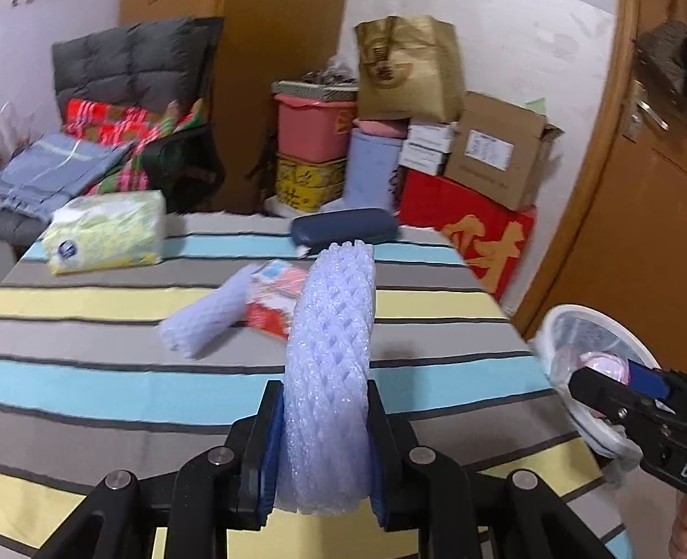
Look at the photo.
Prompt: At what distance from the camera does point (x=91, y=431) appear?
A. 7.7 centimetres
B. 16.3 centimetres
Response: B. 16.3 centimetres

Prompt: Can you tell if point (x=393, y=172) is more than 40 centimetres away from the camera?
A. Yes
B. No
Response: A. Yes

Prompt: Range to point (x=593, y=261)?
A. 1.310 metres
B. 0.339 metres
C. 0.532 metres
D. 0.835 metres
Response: D. 0.835 metres

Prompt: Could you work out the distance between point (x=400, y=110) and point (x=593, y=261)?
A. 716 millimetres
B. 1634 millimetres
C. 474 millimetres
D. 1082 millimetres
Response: A. 716 millimetres

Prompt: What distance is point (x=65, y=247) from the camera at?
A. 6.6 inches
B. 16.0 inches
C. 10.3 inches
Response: C. 10.3 inches

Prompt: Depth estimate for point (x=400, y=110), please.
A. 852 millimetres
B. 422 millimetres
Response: A. 852 millimetres

